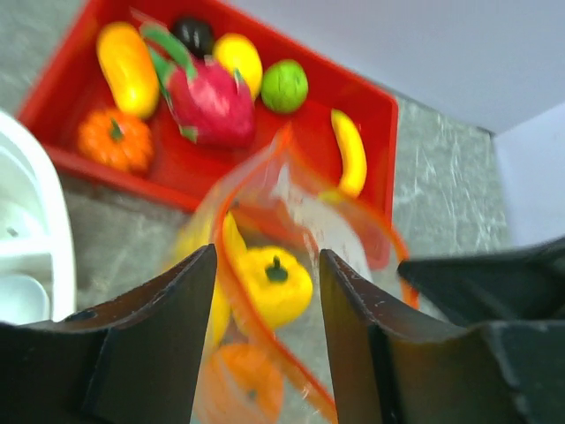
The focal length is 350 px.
<question>Does a tool sliding straight from the banana @ 351,181 to the dragon fruit @ 208,101 move toward the image's right edge?</question>
<answer>no</answer>
<question>Rotate the picture so its right edge becomes the top. Is the banana @ 351,181 now below or above the dragon fruit @ 208,101?</question>
<answer>above</answer>
<question>Which has less clearance from the photo's bottom edge, the dragon fruit @ 208,101 or the banana @ 351,181?</question>
<answer>the banana</answer>
